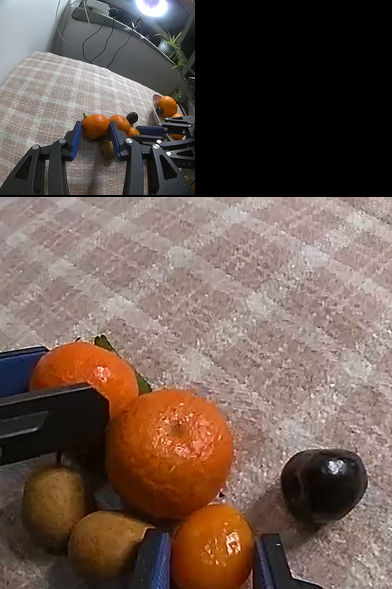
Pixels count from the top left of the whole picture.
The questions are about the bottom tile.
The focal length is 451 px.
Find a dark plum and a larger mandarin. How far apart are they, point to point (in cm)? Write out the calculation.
Dark plum: at (324, 485), depth ≈ 12.2 cm
Larger mandarin: at (168, 453), depth ≈ 12.5 cm
Difference across the image ≈ 4.4 cm
Depth difference = 12.5 - 12.2 = 0.3 cm
Total distance = √(difference across the image² + depth difference²) = √(4.4² + 0.3²) = 4.4 cm
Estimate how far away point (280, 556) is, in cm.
10.8
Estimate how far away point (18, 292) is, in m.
0.21
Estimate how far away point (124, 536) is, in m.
0.12
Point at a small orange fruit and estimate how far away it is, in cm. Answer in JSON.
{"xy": [212, 552], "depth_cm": 12.0}
